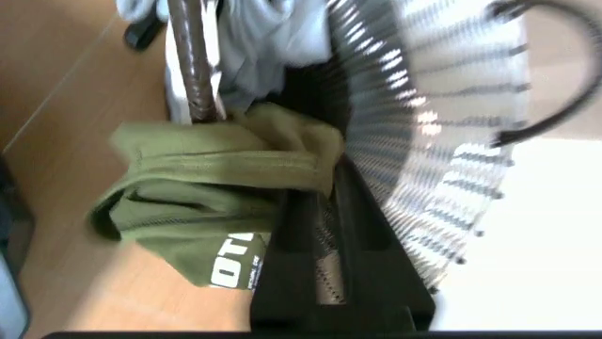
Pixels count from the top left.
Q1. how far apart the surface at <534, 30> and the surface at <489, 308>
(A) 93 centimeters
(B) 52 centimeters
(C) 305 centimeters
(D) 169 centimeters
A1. B

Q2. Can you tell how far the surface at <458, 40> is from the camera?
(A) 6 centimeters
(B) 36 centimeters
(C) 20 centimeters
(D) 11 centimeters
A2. B

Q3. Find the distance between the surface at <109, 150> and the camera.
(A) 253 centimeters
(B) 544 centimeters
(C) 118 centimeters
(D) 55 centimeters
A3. D

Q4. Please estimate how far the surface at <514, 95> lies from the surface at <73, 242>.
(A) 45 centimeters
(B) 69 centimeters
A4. B

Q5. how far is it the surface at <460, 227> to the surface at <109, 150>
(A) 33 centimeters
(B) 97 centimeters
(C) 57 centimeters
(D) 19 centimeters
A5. C

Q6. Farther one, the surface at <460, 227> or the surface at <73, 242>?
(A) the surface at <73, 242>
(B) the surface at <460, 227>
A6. A

